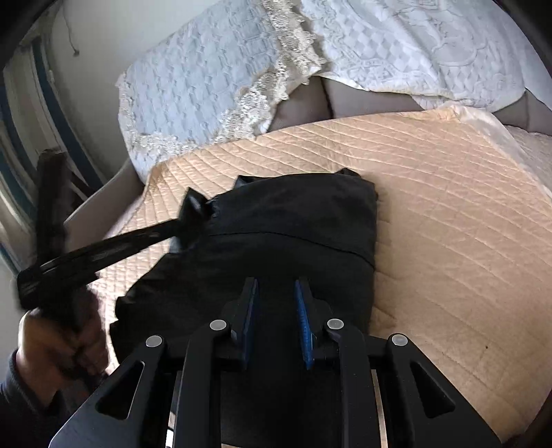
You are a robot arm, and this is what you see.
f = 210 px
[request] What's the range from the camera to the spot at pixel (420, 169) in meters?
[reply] 0.257 meters.
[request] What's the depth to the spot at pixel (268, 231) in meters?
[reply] 0.174 meters.
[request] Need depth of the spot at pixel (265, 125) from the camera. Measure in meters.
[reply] 0.495 meters.
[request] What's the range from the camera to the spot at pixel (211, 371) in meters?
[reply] 0.053 meters.
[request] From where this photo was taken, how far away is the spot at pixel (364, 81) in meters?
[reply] 0.376 meters.
